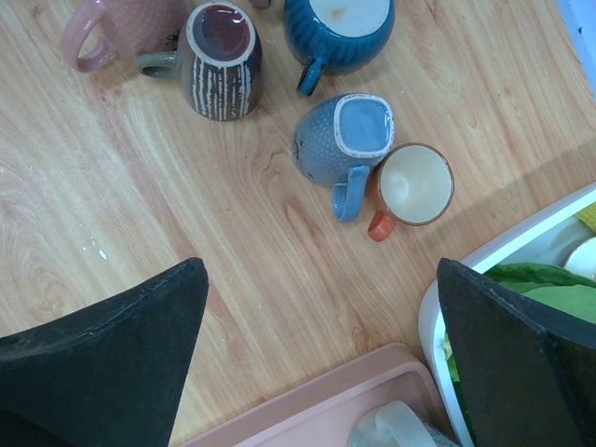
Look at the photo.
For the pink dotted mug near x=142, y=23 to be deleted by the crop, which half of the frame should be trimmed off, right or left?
Left
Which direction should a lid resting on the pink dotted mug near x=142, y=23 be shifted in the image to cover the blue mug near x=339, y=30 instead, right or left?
Right
